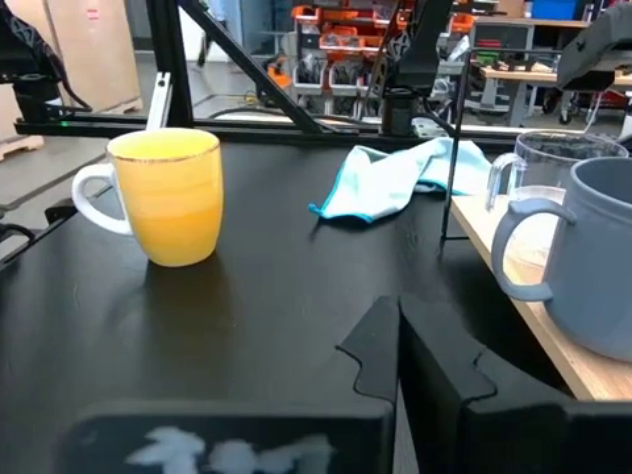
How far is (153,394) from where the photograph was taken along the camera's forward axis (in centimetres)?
26.3

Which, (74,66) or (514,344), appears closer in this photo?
(514,344)

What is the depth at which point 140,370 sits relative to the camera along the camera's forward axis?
0.920 ft

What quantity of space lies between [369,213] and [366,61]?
183.3cm

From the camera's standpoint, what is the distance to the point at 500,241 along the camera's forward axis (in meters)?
0.218

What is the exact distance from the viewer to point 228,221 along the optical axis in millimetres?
460

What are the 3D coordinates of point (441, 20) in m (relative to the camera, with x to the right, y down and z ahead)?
(0.166, -0.286, 0.552)

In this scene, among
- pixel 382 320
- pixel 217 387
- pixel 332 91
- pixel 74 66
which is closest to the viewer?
pixel 382 320

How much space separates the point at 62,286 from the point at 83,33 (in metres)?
3.852

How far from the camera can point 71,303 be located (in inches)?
13.49

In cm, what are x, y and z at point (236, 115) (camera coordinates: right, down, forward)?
(-14.7, -22.7, 81.6)

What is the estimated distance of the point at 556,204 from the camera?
0.664 ft

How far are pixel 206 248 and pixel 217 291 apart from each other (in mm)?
50

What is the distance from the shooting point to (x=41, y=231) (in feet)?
1.458

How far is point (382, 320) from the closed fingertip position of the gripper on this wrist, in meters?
0.022

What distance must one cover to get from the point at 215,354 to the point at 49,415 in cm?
9.4

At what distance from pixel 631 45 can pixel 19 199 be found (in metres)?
2.986

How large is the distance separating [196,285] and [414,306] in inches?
11.56

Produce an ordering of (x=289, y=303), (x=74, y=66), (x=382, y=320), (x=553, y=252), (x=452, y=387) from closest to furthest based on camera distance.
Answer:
(x=452, y=387) < (x=382, y=320) < (x=553, y=252) < (x=289, y=303) < (x=74, y=66)

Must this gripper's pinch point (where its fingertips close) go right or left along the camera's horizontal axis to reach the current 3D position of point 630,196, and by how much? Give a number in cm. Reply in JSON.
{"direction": "right", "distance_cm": 15.9}

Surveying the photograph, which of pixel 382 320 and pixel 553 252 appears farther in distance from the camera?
pixel 553 252

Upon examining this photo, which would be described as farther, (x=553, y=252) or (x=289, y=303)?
(x=289, y=303)

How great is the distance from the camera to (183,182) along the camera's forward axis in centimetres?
33.7

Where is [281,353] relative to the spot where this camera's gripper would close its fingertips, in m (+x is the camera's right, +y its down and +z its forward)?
(-0.043, 0.059, 0.184)

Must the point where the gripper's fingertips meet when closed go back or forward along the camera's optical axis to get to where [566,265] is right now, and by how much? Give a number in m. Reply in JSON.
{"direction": "forward", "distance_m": 0.106}

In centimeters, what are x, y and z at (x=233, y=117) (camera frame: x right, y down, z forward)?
(-14.6, -21.4, 78.6)

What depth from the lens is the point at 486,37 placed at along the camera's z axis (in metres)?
2.459
